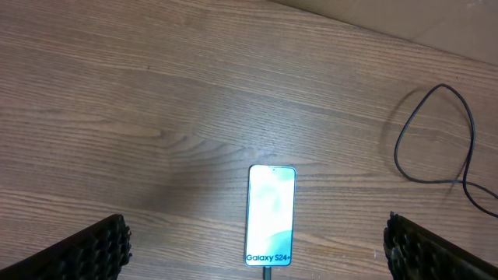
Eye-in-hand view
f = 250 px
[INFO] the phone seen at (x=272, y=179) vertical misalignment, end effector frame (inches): 6 down
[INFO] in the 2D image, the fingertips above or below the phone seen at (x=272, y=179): below
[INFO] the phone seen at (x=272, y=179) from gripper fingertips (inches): 12
